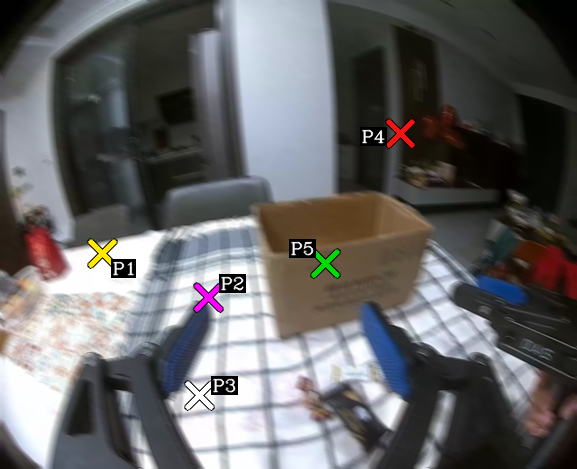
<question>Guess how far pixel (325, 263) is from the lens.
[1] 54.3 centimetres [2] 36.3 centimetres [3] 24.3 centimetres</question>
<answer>3</answer>
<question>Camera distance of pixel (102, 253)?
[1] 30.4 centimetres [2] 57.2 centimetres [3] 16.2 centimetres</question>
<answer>2</answer>
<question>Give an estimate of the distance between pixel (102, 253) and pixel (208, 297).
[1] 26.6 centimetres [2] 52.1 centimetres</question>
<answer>2</answer>
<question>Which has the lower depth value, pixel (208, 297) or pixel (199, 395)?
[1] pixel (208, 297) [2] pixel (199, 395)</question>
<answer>2</answer>
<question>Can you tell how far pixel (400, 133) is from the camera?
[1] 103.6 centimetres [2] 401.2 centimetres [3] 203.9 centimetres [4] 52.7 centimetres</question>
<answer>3</answer>
